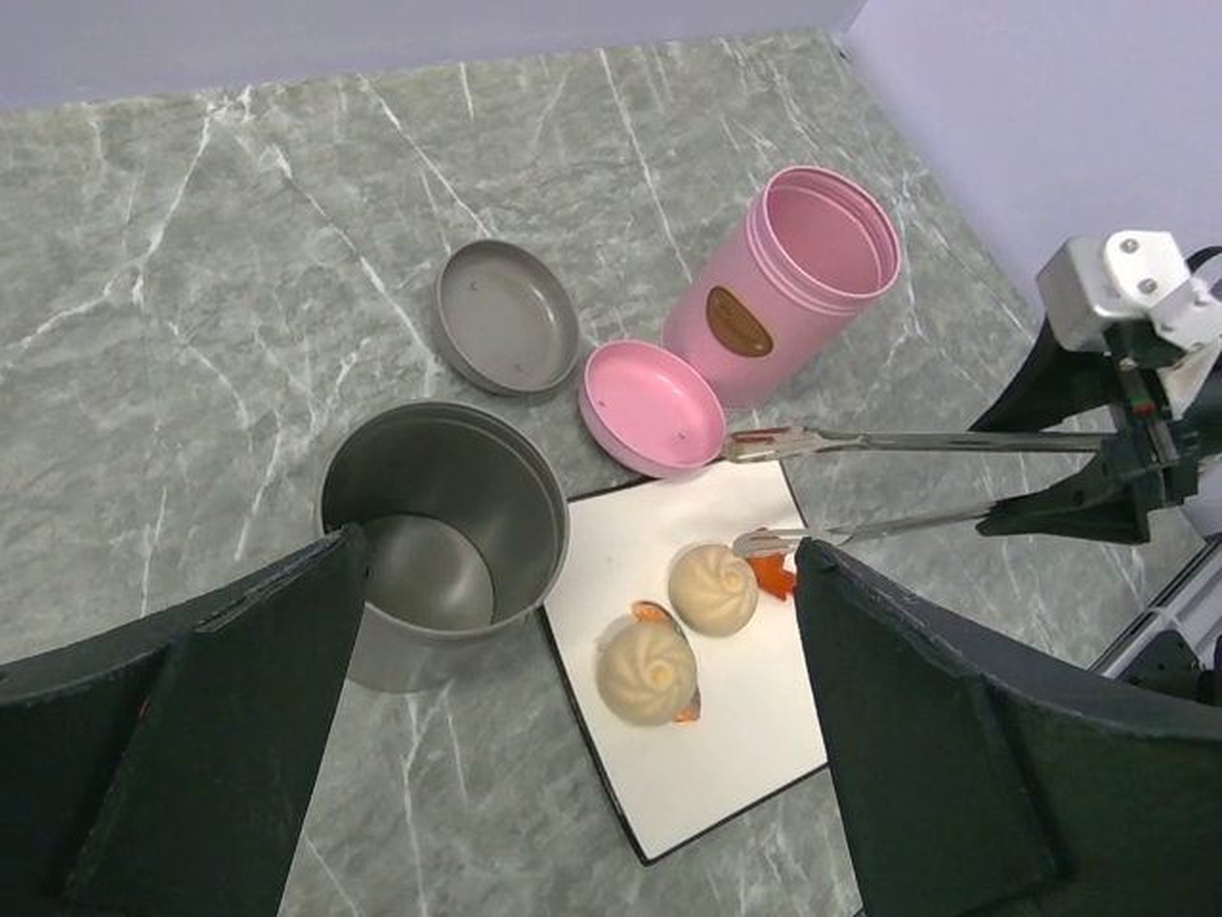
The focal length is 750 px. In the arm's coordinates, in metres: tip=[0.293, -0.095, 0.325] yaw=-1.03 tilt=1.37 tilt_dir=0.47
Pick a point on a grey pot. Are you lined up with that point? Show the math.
Grey pot: at (449, 537)
Going straight down, the gripper lands at: (405, 739)
Offset right in the image: about 0.010 m
Offset up in the image: about 0.118 m
Image right, in the arm's axes = (cos(yaw), sin(yaw)) = (cos(-1.03), sin(-1.03)) = (0.515, -0.857)
Image up, in the arm's axes = (-sin(yaw), cos(yaw)) = (0.857, 0.515)
Move = offset right * image right + offset up * image up = 0.010 * (0.515, -0.857) + 0.118 * (0.857, 0.515) = (0.106, 0.052) m
New position = tip + move = (0.293, -0.095) + (0.106, 0.052) = (0.399, -0.043) m
Distance to move = sqrt(0.106^2 + 0.052^2) = 0.118 m
Lined up (within 0.02 m)? 0.118 >= 0.02, so no
